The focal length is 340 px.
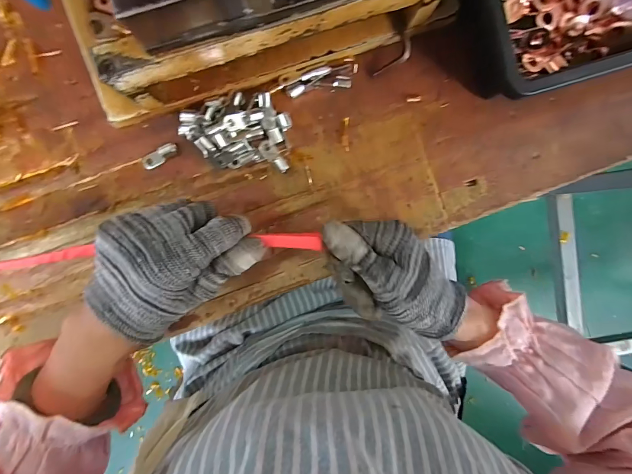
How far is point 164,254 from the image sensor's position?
203mm

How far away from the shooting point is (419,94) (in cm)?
30.1

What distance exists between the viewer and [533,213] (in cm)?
106.1

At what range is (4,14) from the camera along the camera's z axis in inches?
10.99

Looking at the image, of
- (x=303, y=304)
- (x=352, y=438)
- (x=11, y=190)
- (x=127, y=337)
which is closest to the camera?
(x=352, y=438)

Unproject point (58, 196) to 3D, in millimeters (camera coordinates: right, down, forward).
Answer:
(-229, -36, 299)

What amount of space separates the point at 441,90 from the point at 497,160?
0.084 metres

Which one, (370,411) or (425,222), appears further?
(425,222)

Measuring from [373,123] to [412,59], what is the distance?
0.208 ft

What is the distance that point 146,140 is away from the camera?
11.63 inches

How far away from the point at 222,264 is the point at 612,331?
168.9 centimetres

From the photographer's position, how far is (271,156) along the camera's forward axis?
11.78 inches

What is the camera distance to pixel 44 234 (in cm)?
29.6

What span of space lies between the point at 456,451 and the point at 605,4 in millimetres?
358

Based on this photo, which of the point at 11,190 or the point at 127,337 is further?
the point at 11,190

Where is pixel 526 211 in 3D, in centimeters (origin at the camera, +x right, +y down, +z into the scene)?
(66.9, -8.2, 106.9)

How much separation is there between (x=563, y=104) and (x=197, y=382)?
19.28 inches

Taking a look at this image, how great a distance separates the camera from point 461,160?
1.024 feet

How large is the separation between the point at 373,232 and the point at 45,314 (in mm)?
302

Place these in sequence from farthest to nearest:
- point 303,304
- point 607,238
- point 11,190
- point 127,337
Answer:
point 607,238
point 303,304
point 11,190
point 127,337

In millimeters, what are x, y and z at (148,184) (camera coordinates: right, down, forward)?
(-149, -47, 299)

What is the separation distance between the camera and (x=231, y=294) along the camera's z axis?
1.014ft
